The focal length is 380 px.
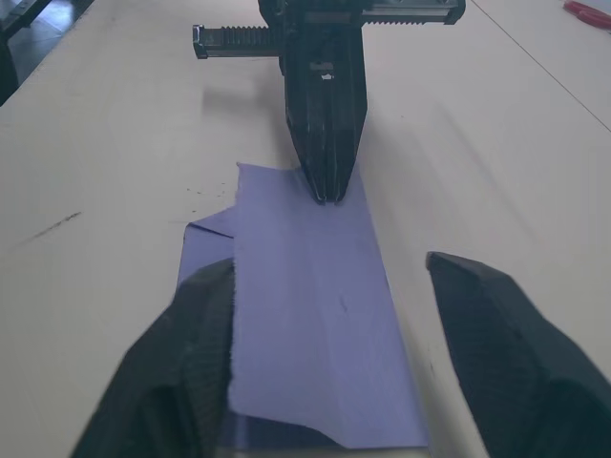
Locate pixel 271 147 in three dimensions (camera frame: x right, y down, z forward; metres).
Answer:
(-0.016, -0.038, 0.183)

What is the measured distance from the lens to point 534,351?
2.42 inches

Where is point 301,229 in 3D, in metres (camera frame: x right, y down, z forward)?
(-0.002, 0.002, 0.146)

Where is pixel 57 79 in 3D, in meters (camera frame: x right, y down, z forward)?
(-0.127, -0.075, 0.190)

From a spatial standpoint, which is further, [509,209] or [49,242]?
[509,209]

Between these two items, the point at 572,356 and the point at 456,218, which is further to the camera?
the point at 456,218

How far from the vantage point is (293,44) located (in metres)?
0.157

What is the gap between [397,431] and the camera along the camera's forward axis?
10.2cm

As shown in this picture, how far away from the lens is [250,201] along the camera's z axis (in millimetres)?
151

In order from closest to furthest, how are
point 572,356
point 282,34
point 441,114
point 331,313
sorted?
point 572,356, point 331,313, point 282,34, point 441,114

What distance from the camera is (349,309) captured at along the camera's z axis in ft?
0.413

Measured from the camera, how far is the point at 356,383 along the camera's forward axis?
0.108m

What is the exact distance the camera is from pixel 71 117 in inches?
6.85

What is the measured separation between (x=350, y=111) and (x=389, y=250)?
0.196 ft

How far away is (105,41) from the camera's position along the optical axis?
21.9cm

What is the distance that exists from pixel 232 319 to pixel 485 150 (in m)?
0.189

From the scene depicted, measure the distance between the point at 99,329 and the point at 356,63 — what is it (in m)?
0.140

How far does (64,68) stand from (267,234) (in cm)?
15.4

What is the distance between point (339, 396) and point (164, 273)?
0.238ft

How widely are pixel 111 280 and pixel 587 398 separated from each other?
13.1cm

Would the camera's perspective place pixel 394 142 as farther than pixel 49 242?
Yes

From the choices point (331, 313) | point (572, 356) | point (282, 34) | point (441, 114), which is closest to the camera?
point (572, 356)

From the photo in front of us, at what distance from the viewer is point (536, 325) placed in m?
0.065
